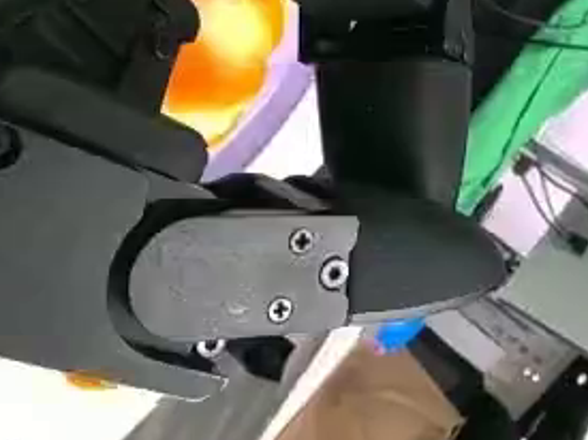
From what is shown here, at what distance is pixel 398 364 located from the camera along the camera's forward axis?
5.215 feet

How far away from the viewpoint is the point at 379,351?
1.585 metres

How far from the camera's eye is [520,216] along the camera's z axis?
2.328 metres

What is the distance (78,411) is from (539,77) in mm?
589

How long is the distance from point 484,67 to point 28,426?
60.1 cm

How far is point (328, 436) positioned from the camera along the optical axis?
1506 mm

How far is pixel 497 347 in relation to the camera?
6123 mm

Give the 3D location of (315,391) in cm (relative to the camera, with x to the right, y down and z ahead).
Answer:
(4.0, 30.4, 153.9)

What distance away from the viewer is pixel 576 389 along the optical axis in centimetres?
563.4

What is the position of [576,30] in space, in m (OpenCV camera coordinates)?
(0.299, -0.200, 0.861)

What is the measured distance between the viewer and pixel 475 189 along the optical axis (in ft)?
3.399

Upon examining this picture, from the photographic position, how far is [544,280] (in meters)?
1.432

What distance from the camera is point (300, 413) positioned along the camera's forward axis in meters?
1.527

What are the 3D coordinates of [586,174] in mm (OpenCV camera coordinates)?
(562, -88, 1586)
